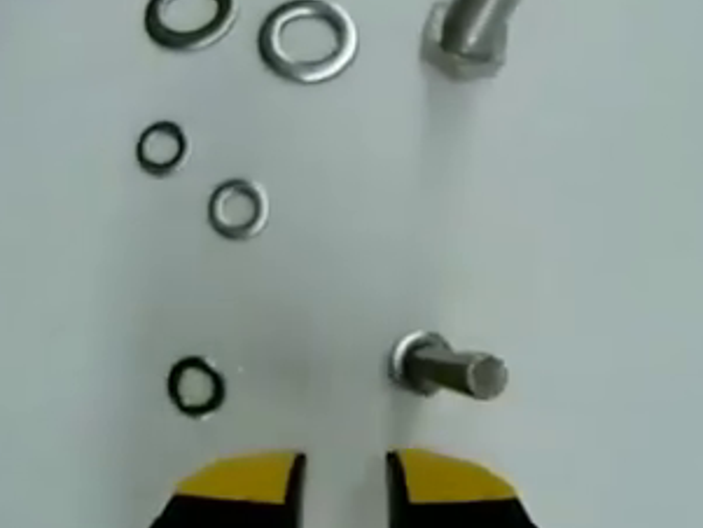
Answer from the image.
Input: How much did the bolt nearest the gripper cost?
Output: Can't tell from the photo.
Input: Could you estimate how far the spot at <78, 47> is from the camera? Answer in m. Round it. Just the number.
Output: 0.15
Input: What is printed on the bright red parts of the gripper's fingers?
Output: The coloured parts of the gripper's fingers are yellow, not red, and no printing is visible on them.
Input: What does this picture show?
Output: Several metal rings and two bolts rest on a pale surface in front of a gripper with yellow and black fingers.
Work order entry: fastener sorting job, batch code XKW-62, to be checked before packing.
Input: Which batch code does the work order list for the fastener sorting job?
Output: The batch code listed is XKW-62.
